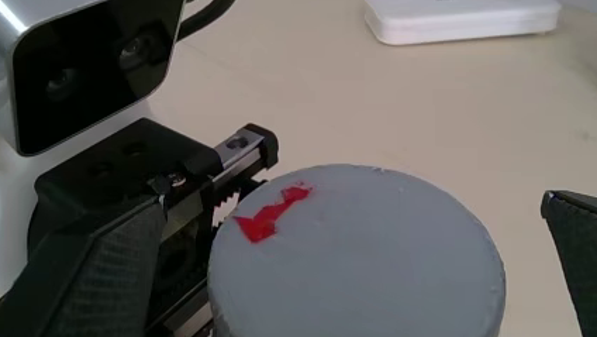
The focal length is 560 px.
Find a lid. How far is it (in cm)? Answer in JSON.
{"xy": [358, 282], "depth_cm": 9.3}
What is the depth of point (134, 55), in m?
0.124
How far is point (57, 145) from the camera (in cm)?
13.3
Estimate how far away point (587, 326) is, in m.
0.089
